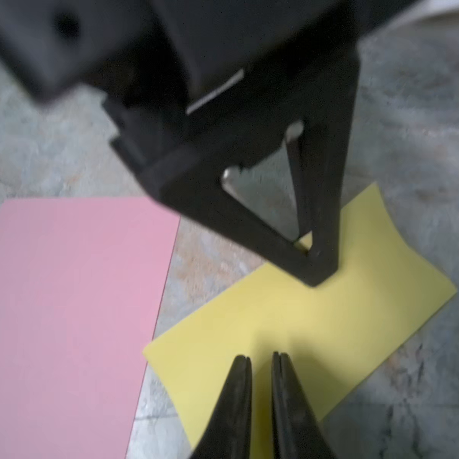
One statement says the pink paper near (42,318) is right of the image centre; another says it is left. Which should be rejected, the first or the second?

The first

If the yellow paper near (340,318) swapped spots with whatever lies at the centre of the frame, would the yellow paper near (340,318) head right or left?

Left

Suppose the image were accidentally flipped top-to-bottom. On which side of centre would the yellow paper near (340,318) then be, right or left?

Right

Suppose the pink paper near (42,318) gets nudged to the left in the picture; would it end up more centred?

No

